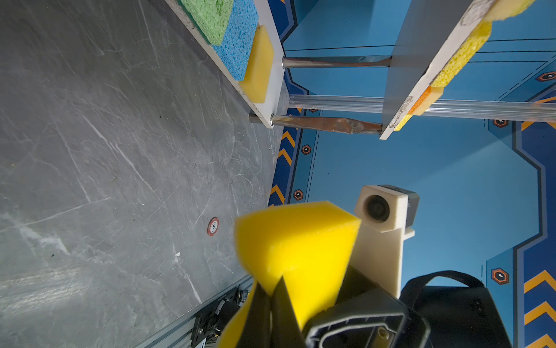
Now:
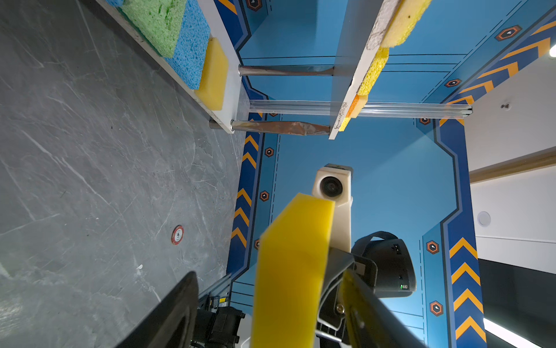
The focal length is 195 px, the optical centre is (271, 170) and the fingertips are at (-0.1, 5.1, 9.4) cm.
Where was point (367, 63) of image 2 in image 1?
[456, 44]
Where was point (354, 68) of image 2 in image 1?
[433, 52]
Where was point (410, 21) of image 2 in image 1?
out of view
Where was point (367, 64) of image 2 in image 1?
[455, 45]
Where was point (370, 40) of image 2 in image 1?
[470, 12]
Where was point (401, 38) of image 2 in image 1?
[521, 6]
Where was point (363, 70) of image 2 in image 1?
[447, 54]
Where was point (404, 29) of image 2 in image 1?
out of view
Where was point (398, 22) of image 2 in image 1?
out of view
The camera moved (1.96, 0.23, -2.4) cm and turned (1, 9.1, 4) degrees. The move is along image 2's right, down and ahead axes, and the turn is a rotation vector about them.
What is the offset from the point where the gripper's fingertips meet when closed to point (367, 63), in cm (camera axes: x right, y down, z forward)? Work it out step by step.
Match in image 1: (456, 44)
Lens distortion: small
With the camera's turn undone = (456, 44) rotated by (-1, -9.1, -4) degrees = (395, 53)
Shift in x = 395 − 367 = 28 px
Pixels from centre = 395 − 271 = 124 px
Depth = (focal length × move right − pixels from centre × move ahead) ÷ shift = (195 × 1.96 − 124 × (-2.4)) ÷ 28 = (382.2 − (-297.6)) ÷ 28 = 679.8 ÷ 28 = 24.3 cm
Right of the camera ≈ 12.1 cm
Down from the camera ≈ -12.5 cm
Offset = (right, down, depth) − fingertips = (12.1, -12.5, 24.3) − (-0.1, 5.1, 9.4) = (12.2, -17.6, 14.9) cm
Is that point where the fingertips would close? no
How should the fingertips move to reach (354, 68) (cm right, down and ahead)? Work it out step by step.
Match in image 1: (433, 52)
Lens distortion: small
With the camera's turn undone = (433, 52) rotated by (-1, -9.1, -4) degrees = (378, 60)
Shift in x = 378 − 354 = 24 px
Pixels from centre = 378 − 271 = 107 px
Depth = (focal length × move right − pixels from centre × move ahead) ÷ shift = (195 × 1.96 − 107 × (-2.4)) ÷ 24 = (382.2 − (-256.8)) ÷ 24 = 639 ÷ 24 = 26.6 cm
Right of the camera ≈ 11.5 cm
Down from the camera ≈ -13.1 cm
Offset = (right, down, depth) − fingertips = (11.5, -13.1, 26.6) − (-0.1, 5.1, 9.4) = (11.6, -18.2, 17.2) cm
Is that point where the fingertips would close? no
